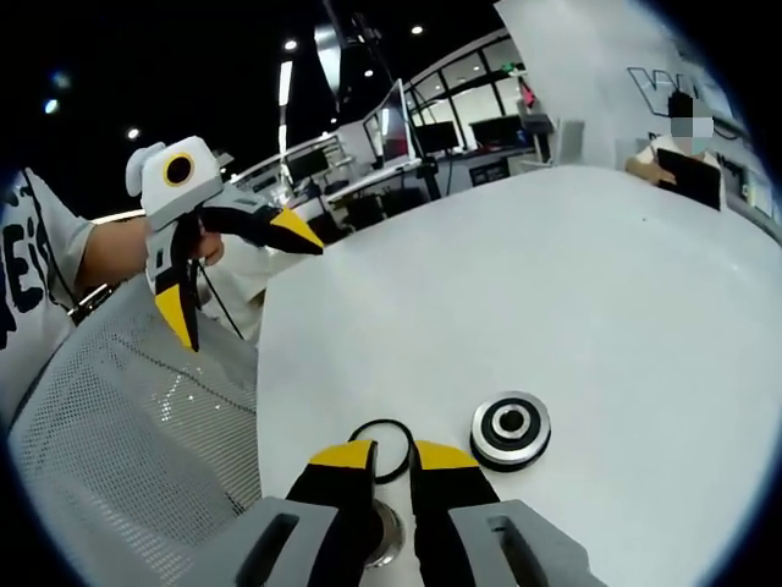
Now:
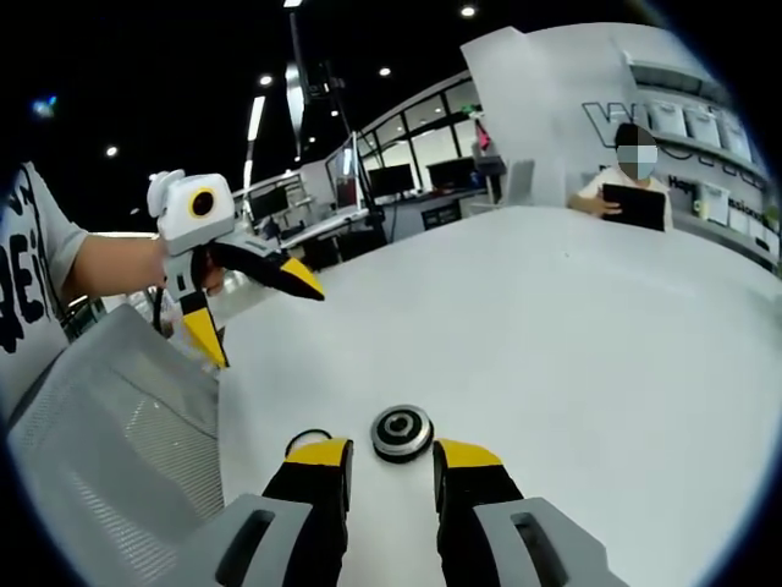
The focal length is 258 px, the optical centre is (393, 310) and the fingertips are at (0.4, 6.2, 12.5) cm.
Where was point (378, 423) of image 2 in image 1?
[479, 416]
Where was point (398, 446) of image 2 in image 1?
[511, 450]
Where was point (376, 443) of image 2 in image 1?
[479, 444]
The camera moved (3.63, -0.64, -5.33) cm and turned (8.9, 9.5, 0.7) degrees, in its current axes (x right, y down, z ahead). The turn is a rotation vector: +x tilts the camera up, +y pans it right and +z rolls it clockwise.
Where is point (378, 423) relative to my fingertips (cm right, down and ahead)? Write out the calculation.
Same point in image 1: (479, 416)
Lens distortion: too large to triangulate
Depth by eye ≈ 16.9 cm
Right of the camera ≈ -1.1 cm
Down from the camera ≈ 7.9 cm
Offset = (right, down, depth) - fingertips = (-1.1, 7.9, 16.9) - (0.4, 6.2, 12.5) = (-1.5, 1.7, 4.4) cm
Between the fingers? no
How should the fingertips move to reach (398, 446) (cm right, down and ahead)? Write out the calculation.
Same point in image 1: (511, 450)
Lens distortion: too large to triangulate
Depth by eye ≈ 14.9 cm
Right of the camera ≈ 0.3 cm
Down from the camera ≈ 8.7 cm
Offset = (right, down, depth) - fingertips = (0.3, 8.7, 14.9) - (0.4, 6.2, 12.5) = (-0.1, 2.5, 2.4) cm
Between the fingers? no
